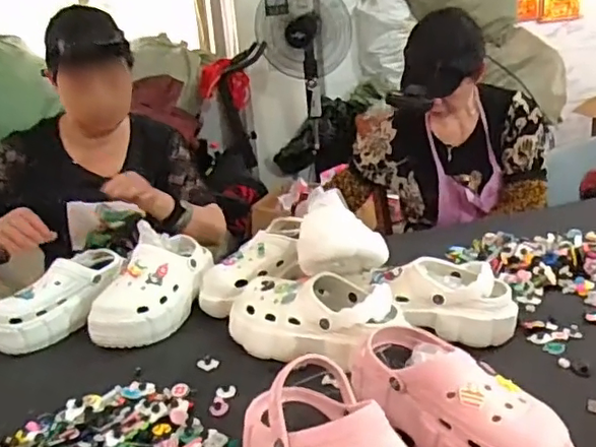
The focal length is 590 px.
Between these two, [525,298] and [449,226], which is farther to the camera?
[449,226]

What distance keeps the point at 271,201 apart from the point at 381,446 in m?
2.423

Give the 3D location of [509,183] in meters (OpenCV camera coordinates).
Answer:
(0.501, -0.096, 1.413)

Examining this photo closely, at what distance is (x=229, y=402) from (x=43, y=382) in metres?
0.308

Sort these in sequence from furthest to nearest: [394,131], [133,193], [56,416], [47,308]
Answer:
1. [394,131]
2. [133,193]
3. [47,308]
4. [56,416]

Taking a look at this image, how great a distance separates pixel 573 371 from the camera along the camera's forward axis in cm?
76.3

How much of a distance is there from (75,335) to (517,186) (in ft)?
3.360

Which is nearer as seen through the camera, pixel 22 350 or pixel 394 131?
pixel 22 350

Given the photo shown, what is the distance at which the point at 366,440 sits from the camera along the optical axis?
0.503 m

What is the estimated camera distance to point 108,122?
1241 millimetres

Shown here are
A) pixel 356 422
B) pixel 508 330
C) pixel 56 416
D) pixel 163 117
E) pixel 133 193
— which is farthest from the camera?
pixel 163 117

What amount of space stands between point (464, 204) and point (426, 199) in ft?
0.320

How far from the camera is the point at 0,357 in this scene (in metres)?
0.882

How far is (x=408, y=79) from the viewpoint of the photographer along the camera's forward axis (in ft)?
4.339

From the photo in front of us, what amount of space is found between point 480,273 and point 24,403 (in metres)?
0.661

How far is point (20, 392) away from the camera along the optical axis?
2.788ft

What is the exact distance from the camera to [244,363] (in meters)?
0.839

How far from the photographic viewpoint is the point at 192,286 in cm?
97.8

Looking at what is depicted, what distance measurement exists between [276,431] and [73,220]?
82.3 centimetres

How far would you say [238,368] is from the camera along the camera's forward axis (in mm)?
827

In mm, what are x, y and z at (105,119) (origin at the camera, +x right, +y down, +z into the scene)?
(-403, -218, 1233)

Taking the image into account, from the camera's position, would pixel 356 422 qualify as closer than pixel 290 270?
Yes

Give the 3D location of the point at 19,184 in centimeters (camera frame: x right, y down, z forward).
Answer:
(-57.5, -8.1, 121.9)
